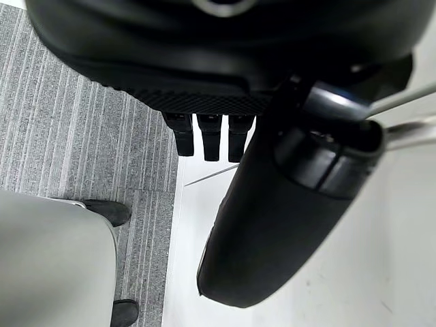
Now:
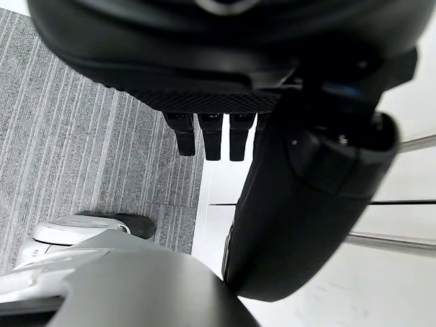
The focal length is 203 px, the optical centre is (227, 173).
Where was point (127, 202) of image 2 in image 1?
[98, 188]
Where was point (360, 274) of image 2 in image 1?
hidden
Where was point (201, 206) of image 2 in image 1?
[178, 189]
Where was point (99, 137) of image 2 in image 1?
[64, 121]
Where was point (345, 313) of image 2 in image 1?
hidden
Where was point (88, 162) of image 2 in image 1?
[54, 147]
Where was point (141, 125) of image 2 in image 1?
[109, 108]
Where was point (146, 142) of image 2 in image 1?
[116, 125]
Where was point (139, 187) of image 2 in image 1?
[110, 172]
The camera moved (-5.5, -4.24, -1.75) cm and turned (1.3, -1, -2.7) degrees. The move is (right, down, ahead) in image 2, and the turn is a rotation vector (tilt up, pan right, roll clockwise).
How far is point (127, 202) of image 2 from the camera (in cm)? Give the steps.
Match in image 1: (98, 188)
Lens distortion: small
Without the rotation = (98, 188) rotated by (-1.3, 1, 2.7) degrees = (102, 186)
Shift in x = 102 - 127 = -25 px
Pixels from centre = 102 - 227 = -125 px
Depth = (focal length * move right - pixels from centre * move ahead) / shift = (203 * (-5.5) - (-125) * (-1.75)) / (-25) = (-1116.5 - 218.75) / (-25) = -1335.25 / (-25) = 53.4 cm
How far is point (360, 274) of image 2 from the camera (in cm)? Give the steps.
Match in image 1: hidden, so can't triangulate
Depth: about 16.1 cm
